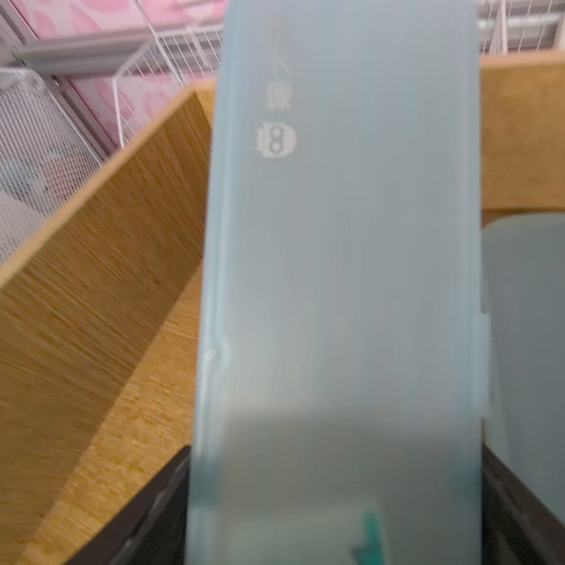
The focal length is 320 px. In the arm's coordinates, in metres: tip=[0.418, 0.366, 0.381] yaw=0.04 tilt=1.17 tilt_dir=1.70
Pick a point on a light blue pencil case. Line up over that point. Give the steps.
Light blue pencil case: pixel (342, 245)
Where the gripper would land: (356, 488)
Offset right in the picture ≈ 0.009 m (as if seen from straight overhead; perspective puts the point's pixel left of the landing spot)
Offset up in the picture ≈ 0.033 m
Picture right, in the arm's axes = (cos(yaw), sin(yaw)) = (cos(0.04), sin(0.04)) = (0.999, 0.040)
Picture up, in the arm's axes = (-sin(yaw), cos(yaw)) = (-0.040, 0.999)
Move = offset right · picture right + offset up · picture up = 0.009 · (0.999, 0.040) + 0.033 · (-0.040, 0.999) = (0.008, 0.033) m
Target = tip + move = (0.418, 0.366) + (0.008, 0.033) = (0.426, 0.399) m
Distance to move = √(0.008² + 0.033²) = 0.034 m
Lined up before moving (within 0.02 m)? 0.034 ≥ 0.02, so no
